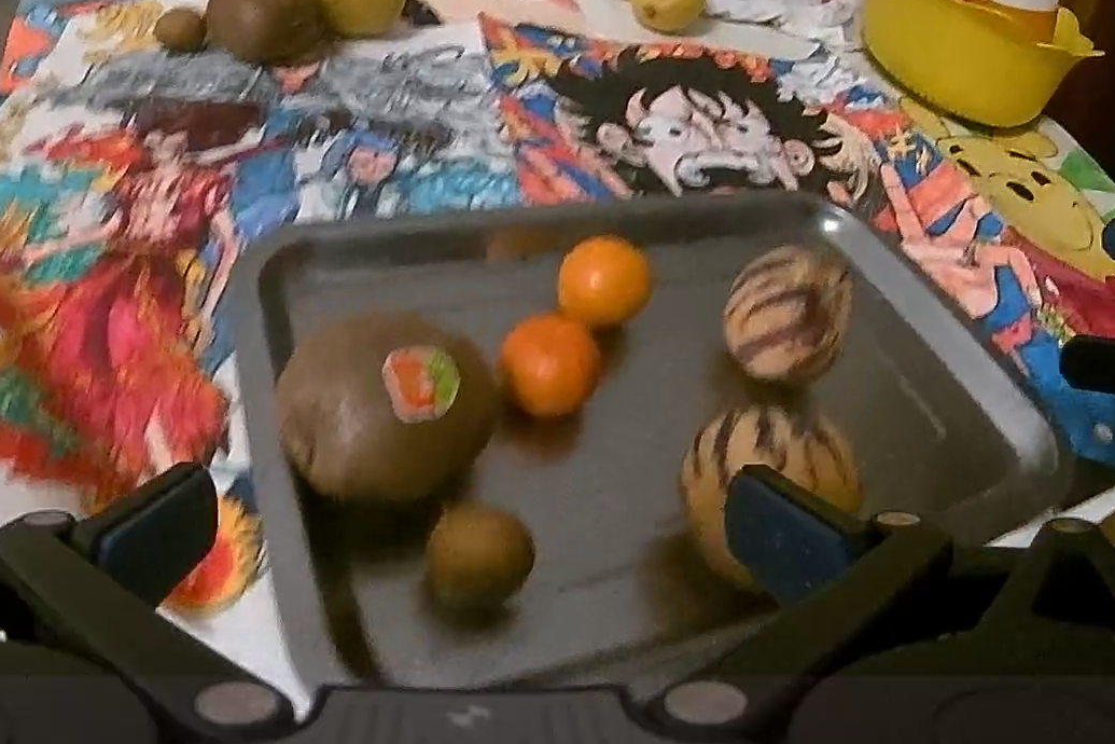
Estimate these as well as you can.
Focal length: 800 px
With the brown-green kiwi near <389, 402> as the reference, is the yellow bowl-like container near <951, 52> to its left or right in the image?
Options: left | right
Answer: right
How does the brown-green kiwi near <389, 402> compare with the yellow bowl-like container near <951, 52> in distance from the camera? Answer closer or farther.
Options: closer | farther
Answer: closer
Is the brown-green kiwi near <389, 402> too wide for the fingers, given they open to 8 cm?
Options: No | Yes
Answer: No
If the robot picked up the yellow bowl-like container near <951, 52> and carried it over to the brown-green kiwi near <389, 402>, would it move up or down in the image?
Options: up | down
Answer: down
